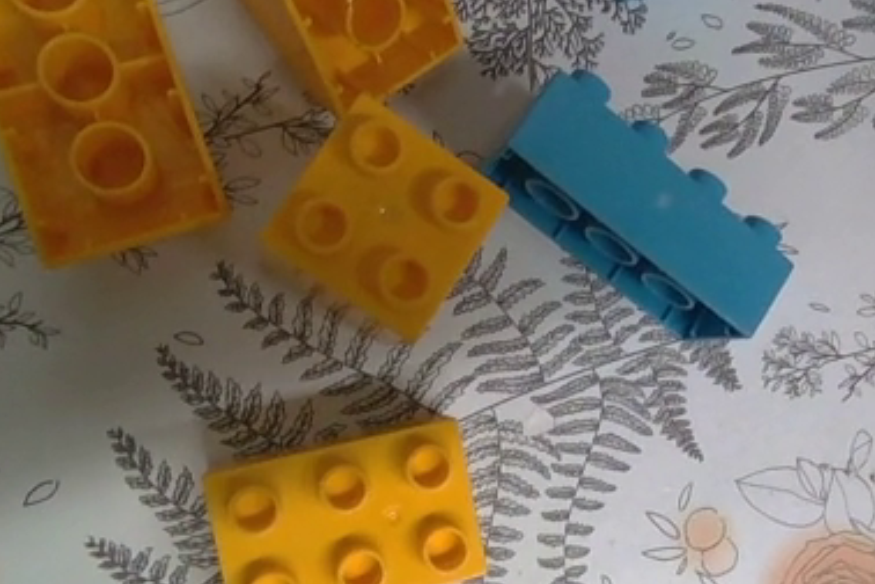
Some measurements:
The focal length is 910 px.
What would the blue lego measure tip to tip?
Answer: about 63 mm
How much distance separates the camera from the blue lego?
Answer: about 178 mm
